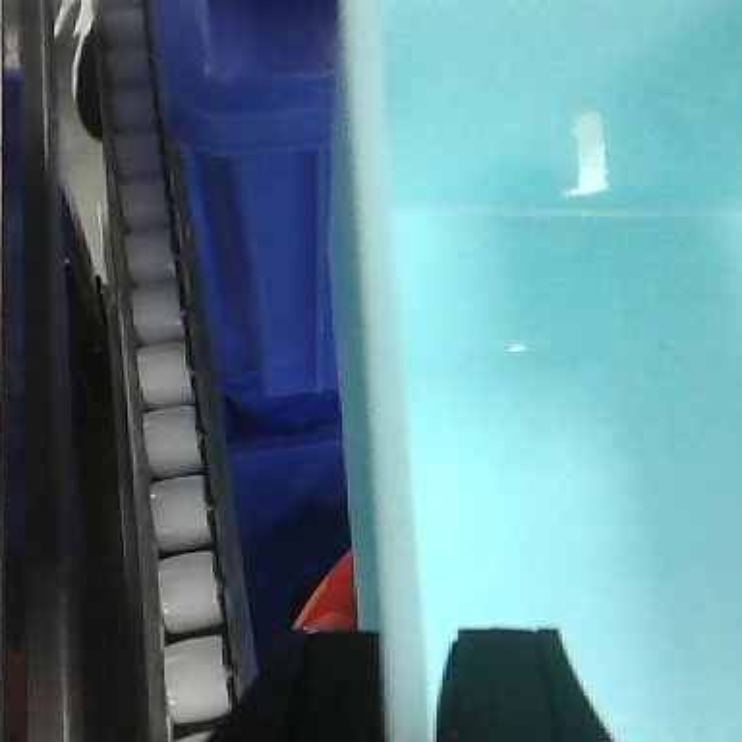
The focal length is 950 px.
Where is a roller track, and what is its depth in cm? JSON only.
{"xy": [167, 424], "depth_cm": 41.0}
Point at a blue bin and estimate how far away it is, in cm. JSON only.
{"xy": [719, 447], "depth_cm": 22.3}
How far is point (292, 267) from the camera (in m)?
0.362
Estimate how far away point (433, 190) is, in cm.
24.2
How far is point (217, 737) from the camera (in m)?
0.088
